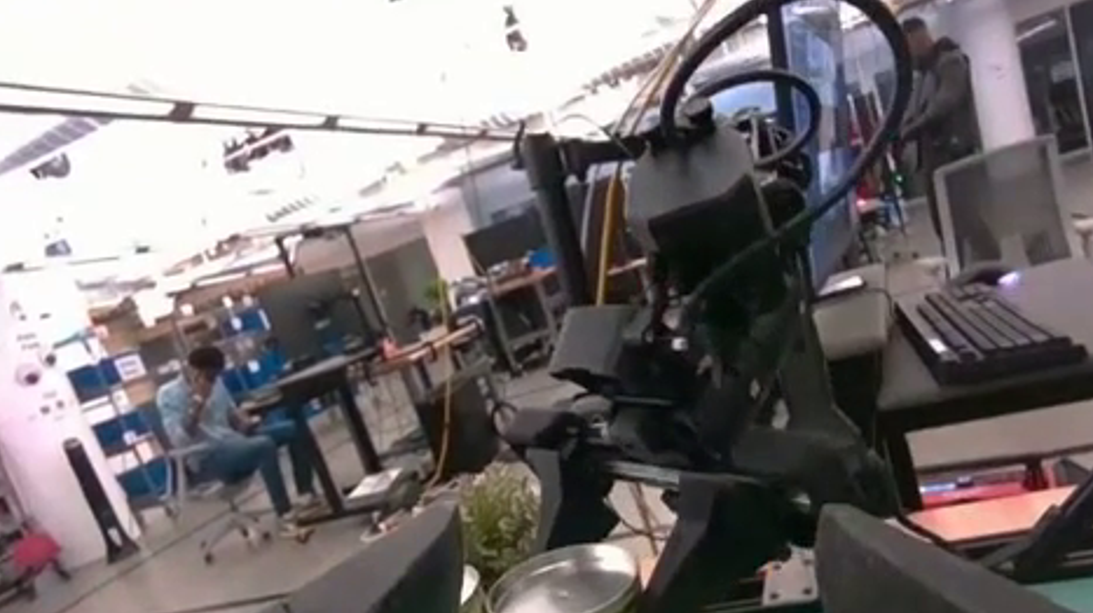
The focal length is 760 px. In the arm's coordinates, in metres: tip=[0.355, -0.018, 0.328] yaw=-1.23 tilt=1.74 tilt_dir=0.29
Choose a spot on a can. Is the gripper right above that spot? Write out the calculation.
Can: pixel (562, 600)
Where the gripper would land: below the picture
Gap right in the picture: about -0.042 m
Gap up in the picture: about 0.195 m
Picture right, in the arm's axes = (cos(yaw), sin(yaw)) = (cos(-1.23), sin(-1.23)) = (0.334, -0.942)
Picture up, in the arm's axes = (-sin(yaw), cos(yaw)) = (0.942, 0.334)
Move = gap right * picture right + gap up * picture up = -0.042 * (0.334, -0.942) + 0.195 * (0.942, 0.334) = (0.170, 0.105) m
Goal = tip + move = (0.355, -0.018) + (0.170, 0.105) = (0.525, 0.087) m
Distance to move = sqrt(0.170^2 + 0.105^2) = 0.200 m
Lined up (within 0.02 m)? 0.200 >= 0.02, so no
